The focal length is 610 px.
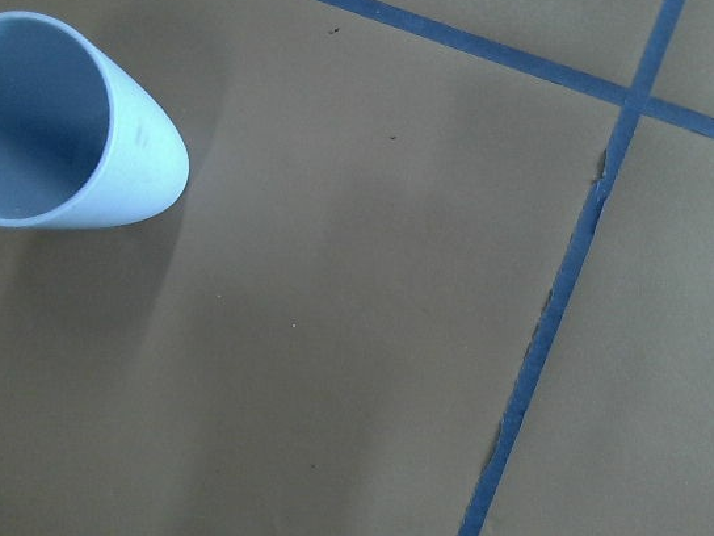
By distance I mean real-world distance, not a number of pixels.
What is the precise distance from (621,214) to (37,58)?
0.28m

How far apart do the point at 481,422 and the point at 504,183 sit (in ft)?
0.41

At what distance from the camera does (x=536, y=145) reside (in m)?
0.31

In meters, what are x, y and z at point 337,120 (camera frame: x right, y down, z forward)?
(-0.010, -0.078, 0.318)

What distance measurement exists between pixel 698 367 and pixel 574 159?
0.12 meters

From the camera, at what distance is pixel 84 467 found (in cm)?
32.9

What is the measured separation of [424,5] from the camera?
0.32 meters

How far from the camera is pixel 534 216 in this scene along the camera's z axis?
1.012ft

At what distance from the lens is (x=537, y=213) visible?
1.012ft

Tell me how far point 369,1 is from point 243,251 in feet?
0.48

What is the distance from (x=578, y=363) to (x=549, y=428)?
37 mm

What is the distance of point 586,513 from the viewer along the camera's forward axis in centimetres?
30.5

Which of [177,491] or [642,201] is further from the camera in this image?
[177,491]

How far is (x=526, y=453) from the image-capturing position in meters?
0.31

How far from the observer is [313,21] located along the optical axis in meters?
0.32

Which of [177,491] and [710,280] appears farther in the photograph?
[177,491]

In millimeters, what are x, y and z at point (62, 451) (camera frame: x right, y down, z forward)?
(-158, 98, 331)

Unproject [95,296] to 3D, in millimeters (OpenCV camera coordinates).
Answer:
(-140, 15, 330)

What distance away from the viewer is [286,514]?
31.9 centimetres

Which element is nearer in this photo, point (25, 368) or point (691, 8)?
point (691, 8)

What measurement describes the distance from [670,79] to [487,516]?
9.51 inches
